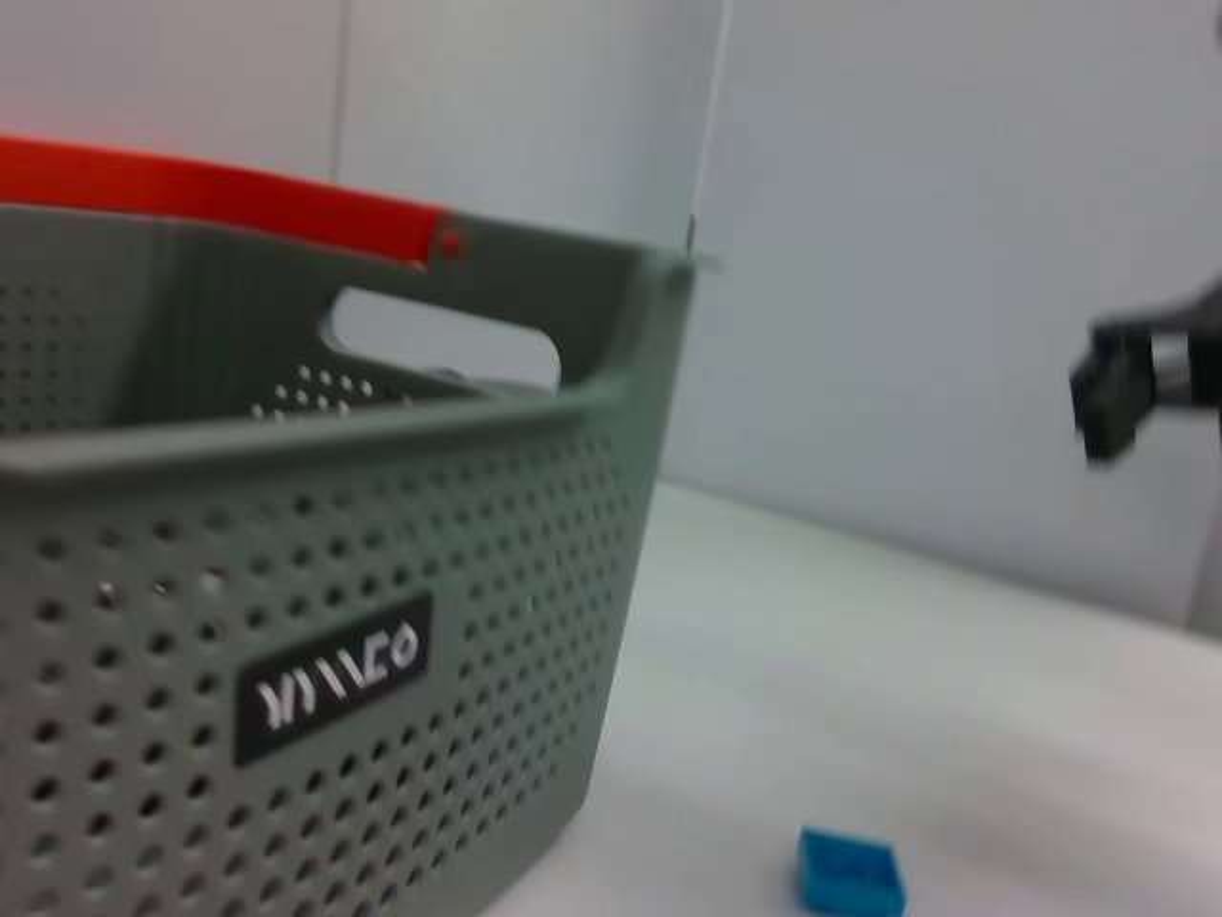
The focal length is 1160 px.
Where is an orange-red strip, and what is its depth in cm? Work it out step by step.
Pixel: (44, 172)
Endpoints: (215, 222), (223, 167)
Apparent size = √((223 - 215)² + (222 - 167)²) = 56 px
Actual size ≈ 2.2 cm
Distance from the camera = focal length · actual size / apparent size = 1160 · 2.2 / 56 = 45.6 cm
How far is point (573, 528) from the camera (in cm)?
32.3
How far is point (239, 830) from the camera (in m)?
0.23
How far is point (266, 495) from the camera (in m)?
0.21
